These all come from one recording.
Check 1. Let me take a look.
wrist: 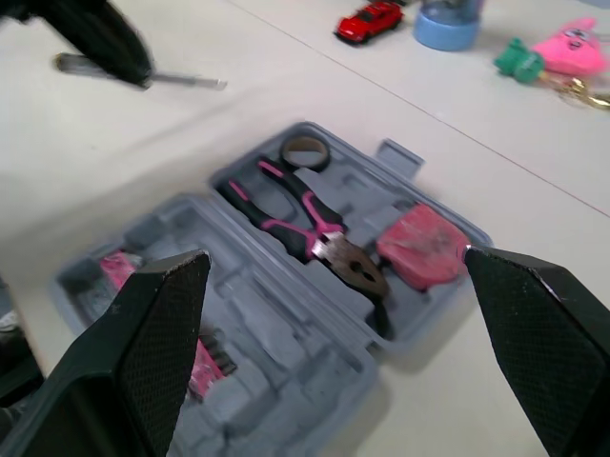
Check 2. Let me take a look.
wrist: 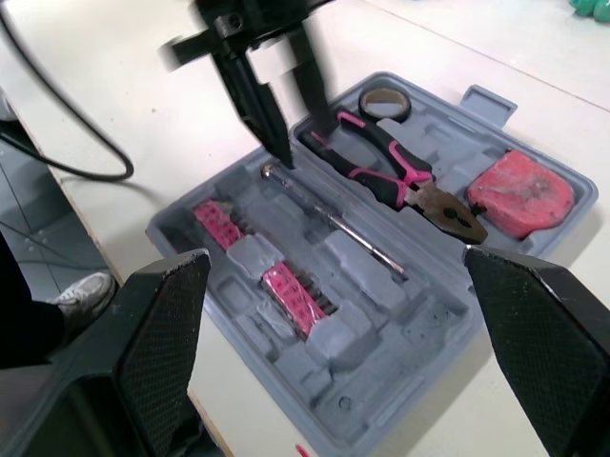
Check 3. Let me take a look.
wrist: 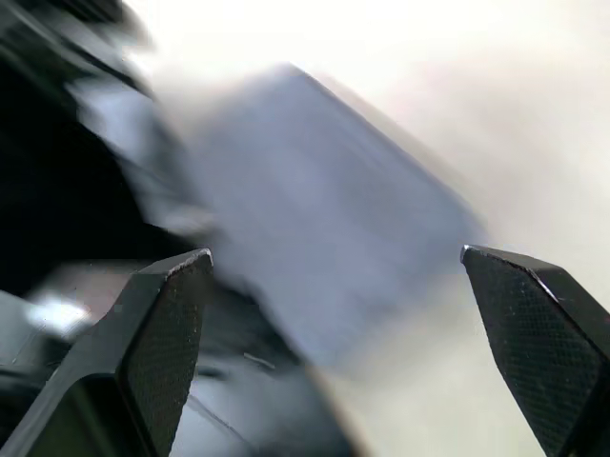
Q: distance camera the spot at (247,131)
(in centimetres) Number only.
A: 30.0
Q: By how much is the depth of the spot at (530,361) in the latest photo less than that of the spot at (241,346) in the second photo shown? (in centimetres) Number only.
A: 14.4
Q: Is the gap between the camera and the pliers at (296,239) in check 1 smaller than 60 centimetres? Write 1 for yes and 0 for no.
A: 1
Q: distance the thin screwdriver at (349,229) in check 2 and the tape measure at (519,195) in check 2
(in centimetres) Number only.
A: 11.6
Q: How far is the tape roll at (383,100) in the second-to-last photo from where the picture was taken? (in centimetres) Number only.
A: 33.2
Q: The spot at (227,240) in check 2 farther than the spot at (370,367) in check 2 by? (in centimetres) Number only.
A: 4.9
